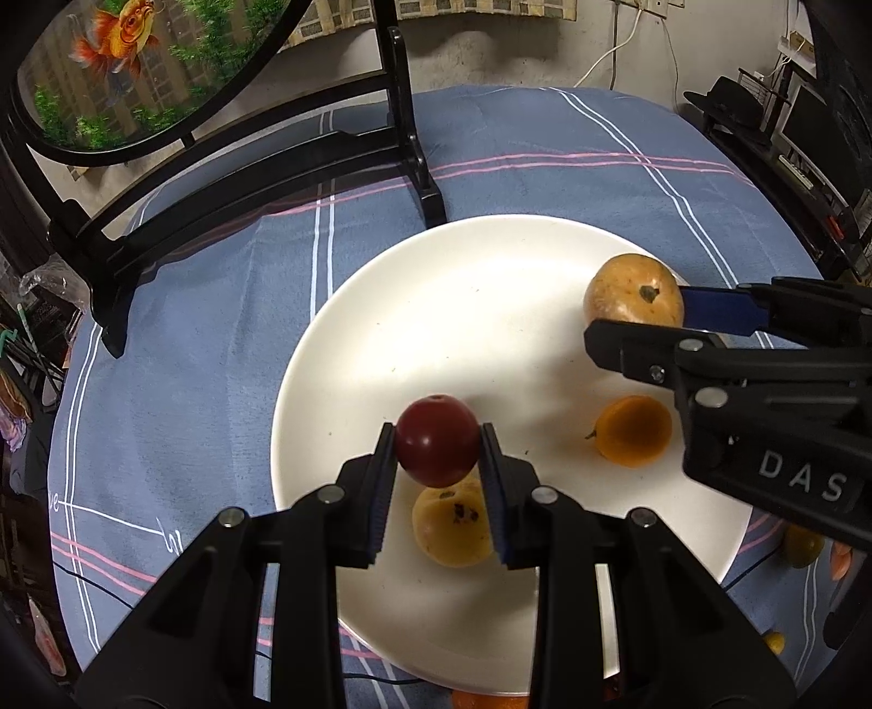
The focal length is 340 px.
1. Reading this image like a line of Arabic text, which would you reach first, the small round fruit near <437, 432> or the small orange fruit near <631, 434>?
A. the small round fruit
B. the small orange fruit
B.
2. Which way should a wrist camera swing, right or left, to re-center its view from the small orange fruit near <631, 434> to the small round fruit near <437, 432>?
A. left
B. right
A.
